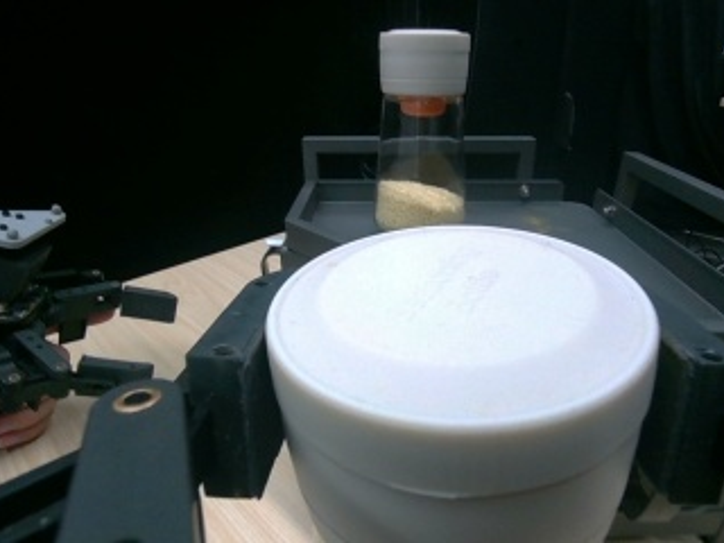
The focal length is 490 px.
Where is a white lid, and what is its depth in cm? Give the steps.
Pixel: (462, 329)
Opposite edges: (272, 360), (652, 360)
Span in the image = 652 − 272 = 380 px
Actual span ≈ 5.0 cm
Distance = focal length × actual span ÷ span in the image = 490 × 5.0 ÷ 380 = 6.4 cm
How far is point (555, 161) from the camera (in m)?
1.781
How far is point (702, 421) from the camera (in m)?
0.071
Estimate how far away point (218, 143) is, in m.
1.239
